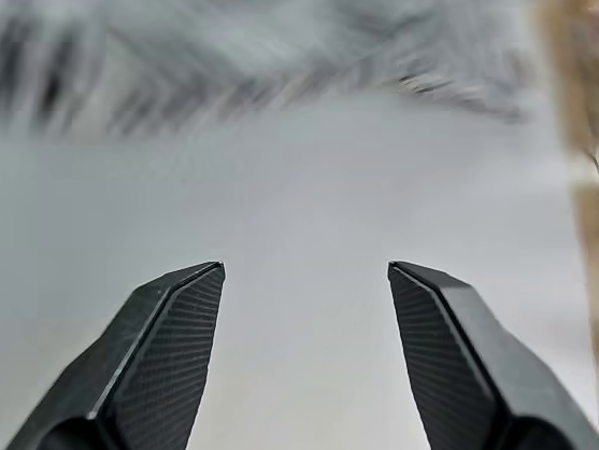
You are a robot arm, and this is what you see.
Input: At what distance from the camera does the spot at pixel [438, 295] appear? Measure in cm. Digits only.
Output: 6.8
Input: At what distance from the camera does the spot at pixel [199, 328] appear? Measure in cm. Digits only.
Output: 8.4
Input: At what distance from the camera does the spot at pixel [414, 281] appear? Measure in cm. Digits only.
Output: 7.8
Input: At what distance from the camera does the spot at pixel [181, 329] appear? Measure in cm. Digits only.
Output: 7.3
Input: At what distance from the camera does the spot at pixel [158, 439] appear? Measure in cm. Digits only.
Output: 6.1
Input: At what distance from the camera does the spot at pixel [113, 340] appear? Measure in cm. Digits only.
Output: 6.0
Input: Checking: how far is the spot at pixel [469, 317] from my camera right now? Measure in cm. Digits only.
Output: 6.2
